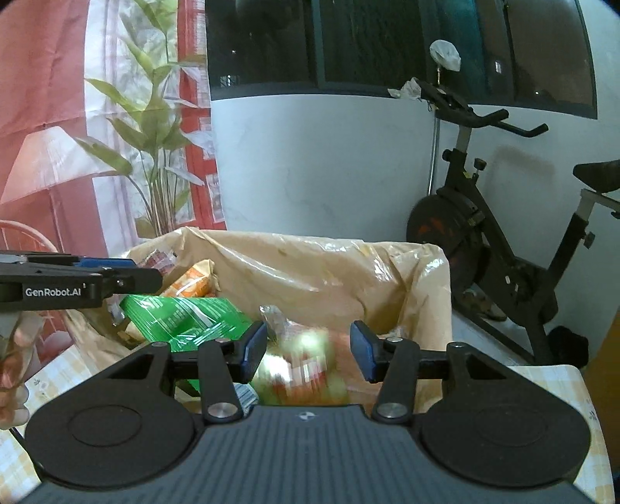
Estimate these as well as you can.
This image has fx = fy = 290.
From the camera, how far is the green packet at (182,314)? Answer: ~18.7 cm.
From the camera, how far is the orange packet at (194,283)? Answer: ~28.4 cm.
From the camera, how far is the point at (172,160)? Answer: ~66.1 cm.
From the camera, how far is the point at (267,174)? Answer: ~113.7 cm.
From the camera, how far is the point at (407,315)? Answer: ~22.7 cm.
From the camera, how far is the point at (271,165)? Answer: ~113.0 cm.
